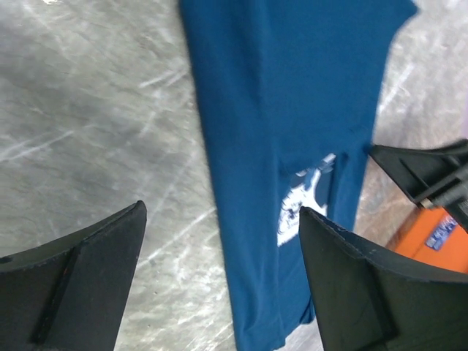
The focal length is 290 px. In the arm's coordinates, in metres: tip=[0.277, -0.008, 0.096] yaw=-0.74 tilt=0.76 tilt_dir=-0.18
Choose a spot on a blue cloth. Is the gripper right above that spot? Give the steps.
Blue cloth: pixel (288, 73)
Going straight down, the gripper lands at: (151, 155)
Error right in the image ≈ 0.123 m
Error up in the image ≈ 0.047 m
Image right, in the arm's axes = (cos(yaw), sin(yaw)) = (cos(-0.74), sin(-0.74)) = (0.738, -0.674)
Image up, in the arm's axes = (-sin(yaw), cos(yaw)) = (0.674, 0.738)
Move = error right · image right + error up · image up = 0.123 · (0.738, -0.674) + 0.047 · (0.674, 0.738) = (0.122, -0.048) m
Goal = tip + move = (0.277, -0.008) + (0.122, -0.048) = (0.399, -0.056) m
Distance to move = √(0.122² + (-0.048)²) = 0.131 m
Lined up (within 0.02 m)? 0.131 ≥ 0.02, so no
